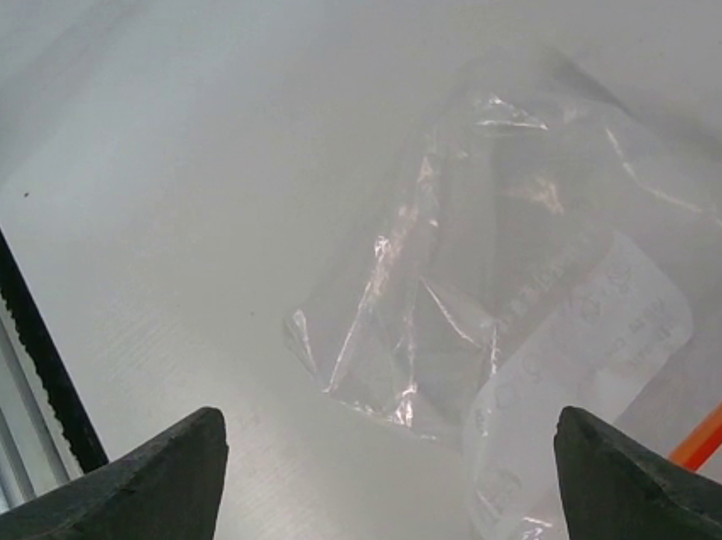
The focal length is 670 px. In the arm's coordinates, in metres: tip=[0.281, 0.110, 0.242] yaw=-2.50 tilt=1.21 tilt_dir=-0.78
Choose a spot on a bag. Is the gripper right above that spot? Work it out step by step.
Bag: pixel (552, 260)
Where the gripper would land: (509, 475)
Gap right in the picture ≈ 0.026 m
Gap up in the picture ≈ 0.089 m
Picture right, in the arm's axes = (cos(yaw), sin(yaw)) = (cos(-2.50), sin(-2.50)) = (-0.801, -0.598)
Picture up, in the arm's axes = (-sin(yaw), cos(yaw)) = (0.598, -0.801)
Move = gap right × picture right + gap up × picture up = 0.026 × (-0.801, -0.598) + 0.089 × (0.598, -0.801) = (0.032, -0.087) m
Goal = tip + move = (0.281, 0.110) + (0.032, -0.087) = (0.313, 0.023) m
Distance to move = √(0.032² + (-0.087)²) = 0.093 m
Lined up (within 0.02 m)? 0.093 ≥ 0.02, so no
